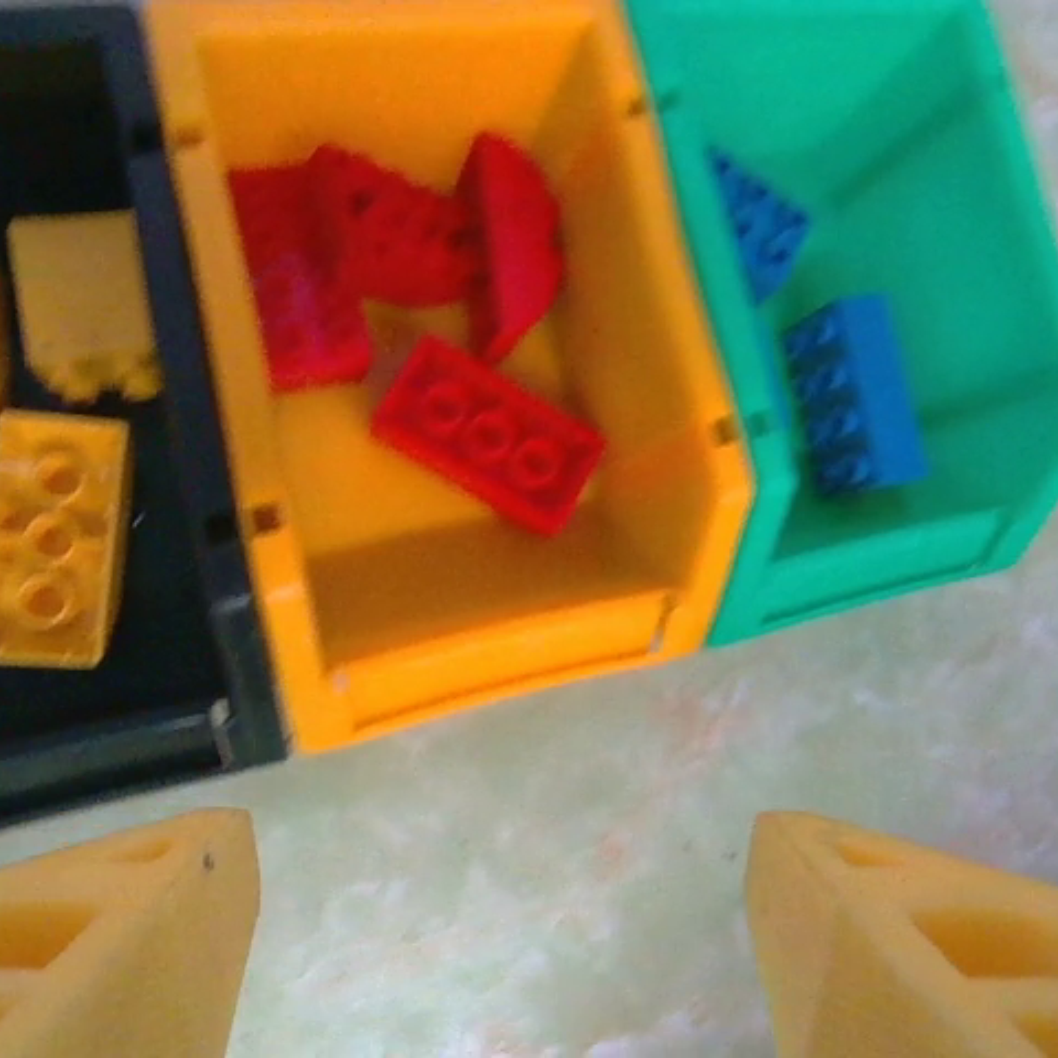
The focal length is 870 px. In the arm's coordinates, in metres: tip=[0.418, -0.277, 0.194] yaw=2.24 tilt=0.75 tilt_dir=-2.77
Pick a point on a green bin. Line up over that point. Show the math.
Green bin: at (933, 199)
Going straight down, the gripper lands at: (364, 741)
Gap right in the picture ≈ 0.175 m
Gap up in the picture ≈ 0.173 m
Picture right, in the arm's axes = (cos(yaw), sin(yaw)) = (cos(2.24), sin(2.24)) = (-0.620, 0.784)
Picture up, in the arm's axes = (-sin(yaw), cos(yaw)) = (-0.784, -0.620)
Move = gap right × picture right + gap up × picture up = 0.175 × (-0.620, 0.784) + 0.173 × (-0.784, -0.620) = (-0.244, 0.030) m
Target = tip + move = (0.418, -0.277) + (-0.244, 0.030) = (0.174, -0.247) m
Length of the move = √((-0.244)² + 0.030²) = 0.246 m
Lined up before the move (within 0.02 m)? 0.246 ≥ 0.02, so no
